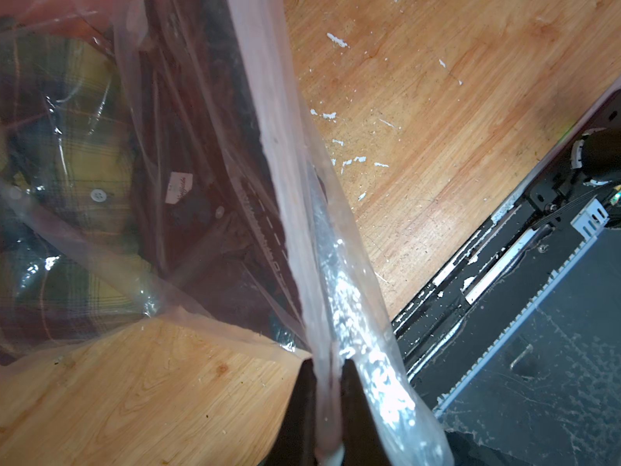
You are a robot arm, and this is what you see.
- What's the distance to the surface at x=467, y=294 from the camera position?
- 341 mm
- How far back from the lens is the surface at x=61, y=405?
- 346 mm
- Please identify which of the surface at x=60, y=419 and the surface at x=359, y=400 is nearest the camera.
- the surface at x=359, y=400
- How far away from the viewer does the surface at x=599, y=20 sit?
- 320 mm
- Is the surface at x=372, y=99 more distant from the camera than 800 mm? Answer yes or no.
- no
